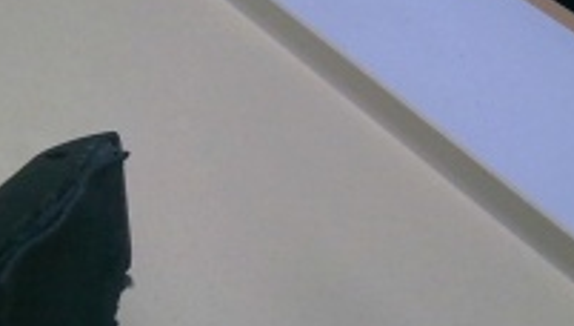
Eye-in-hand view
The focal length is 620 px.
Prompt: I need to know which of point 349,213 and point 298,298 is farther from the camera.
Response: Point 349,213.

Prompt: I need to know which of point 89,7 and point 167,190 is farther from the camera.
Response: Point 89,7.

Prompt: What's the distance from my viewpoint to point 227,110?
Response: 23.2 cm.

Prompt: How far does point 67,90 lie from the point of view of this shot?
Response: 21.3 cm.

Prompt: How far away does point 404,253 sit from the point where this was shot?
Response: 21.0 cm.

